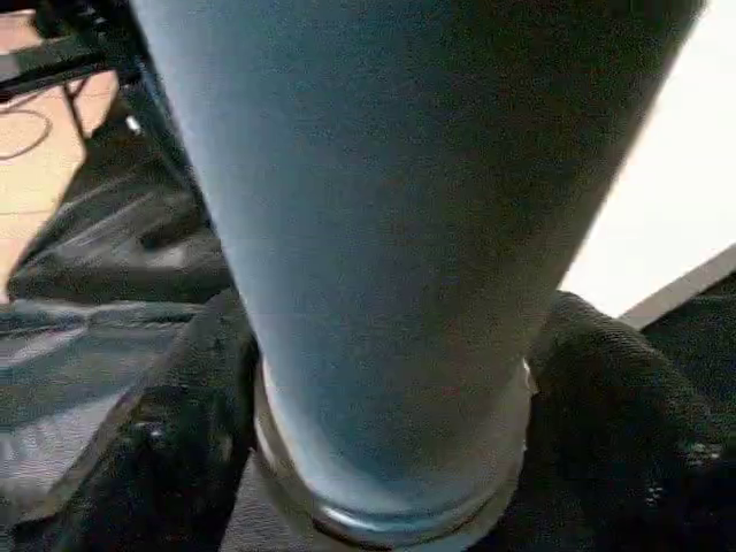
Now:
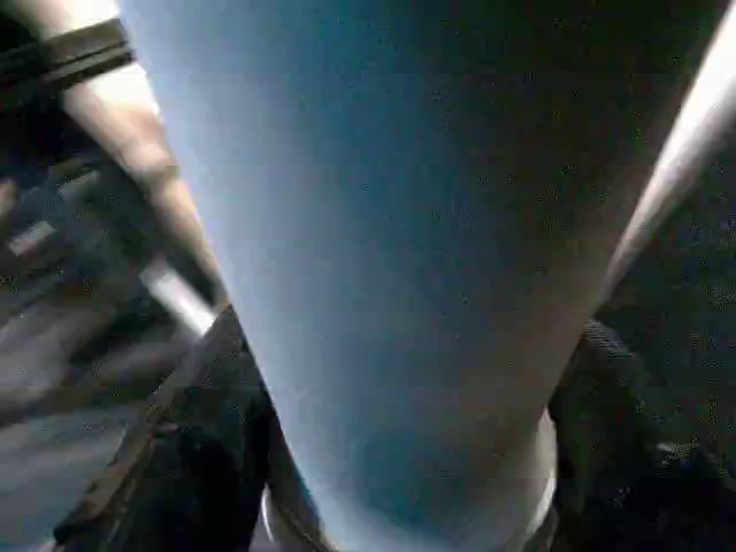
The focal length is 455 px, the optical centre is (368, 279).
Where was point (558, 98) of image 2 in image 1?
on the gripper
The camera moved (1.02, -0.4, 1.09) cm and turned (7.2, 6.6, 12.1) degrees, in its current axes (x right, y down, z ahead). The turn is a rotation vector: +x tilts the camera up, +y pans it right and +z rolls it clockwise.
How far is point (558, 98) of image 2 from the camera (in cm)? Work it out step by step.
In image 1: it moves with the camera, so can't triangulate
Depth ≈ 3.6 cm
